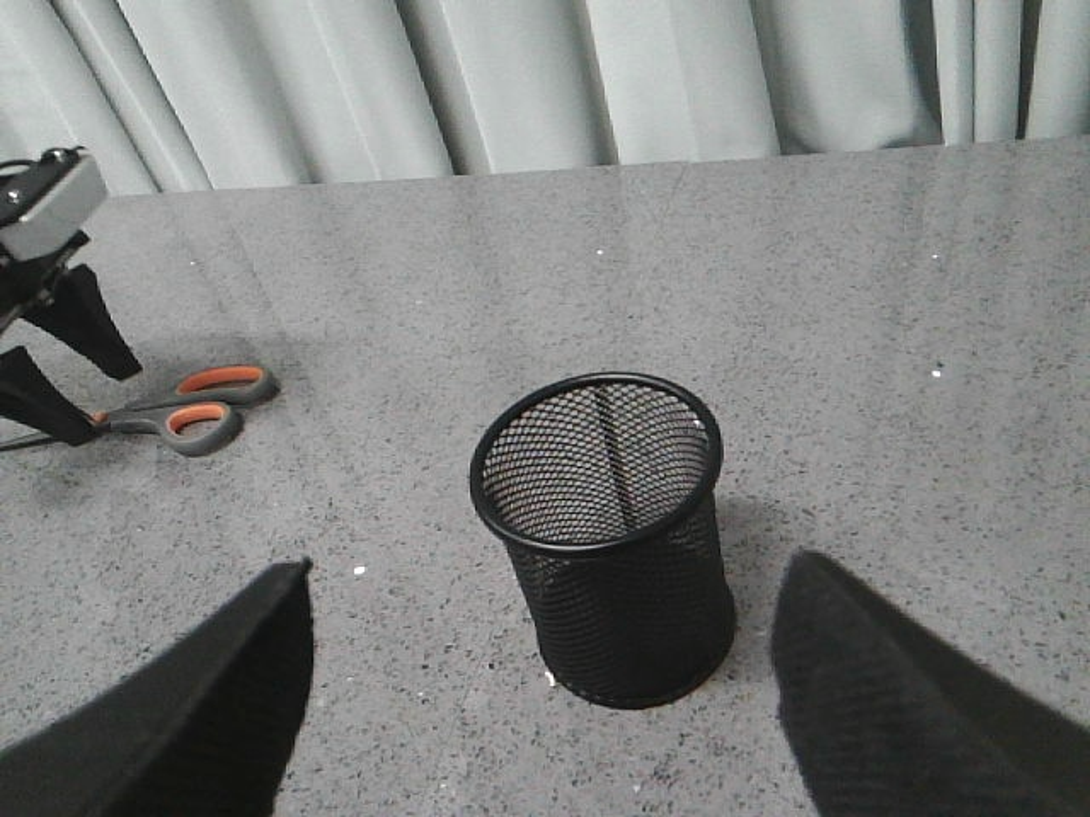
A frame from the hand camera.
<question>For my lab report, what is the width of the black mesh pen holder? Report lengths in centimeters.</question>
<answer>7.6 centimetres</answer>
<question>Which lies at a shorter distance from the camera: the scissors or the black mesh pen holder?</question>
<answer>The black mesh pen holder</answer>
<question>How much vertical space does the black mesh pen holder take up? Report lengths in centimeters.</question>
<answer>9.2 centimetres</answer>
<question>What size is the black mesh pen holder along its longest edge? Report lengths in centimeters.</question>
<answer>12.6 centimetres</answer>
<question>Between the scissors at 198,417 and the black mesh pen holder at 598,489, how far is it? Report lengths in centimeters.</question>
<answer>30.0 centimetres</answer>
